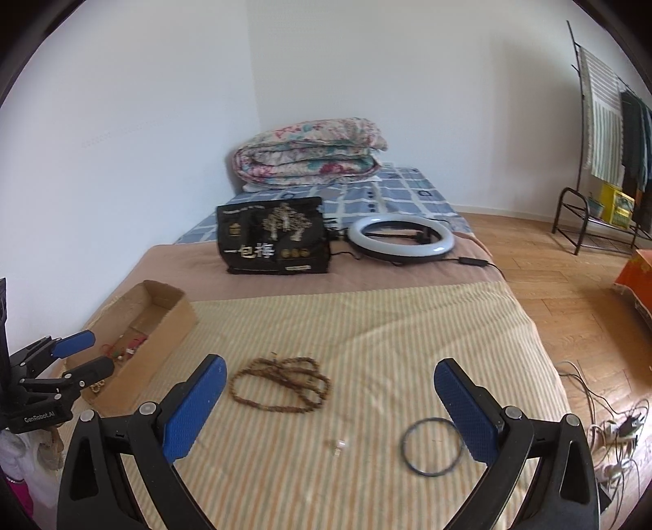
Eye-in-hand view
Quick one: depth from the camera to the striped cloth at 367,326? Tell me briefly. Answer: Roughly 36.2 centimetres.
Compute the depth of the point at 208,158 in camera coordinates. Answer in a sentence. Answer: That's 95.9 centimetres.
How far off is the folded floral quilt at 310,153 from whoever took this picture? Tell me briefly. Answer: Roughly 107.5 centimetres.
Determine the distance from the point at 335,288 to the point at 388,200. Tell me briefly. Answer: Roughly 56.4 centimetres.
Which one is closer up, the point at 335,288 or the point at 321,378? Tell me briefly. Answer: Should be the point at 321,378.
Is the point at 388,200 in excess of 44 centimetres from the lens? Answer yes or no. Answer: Yes
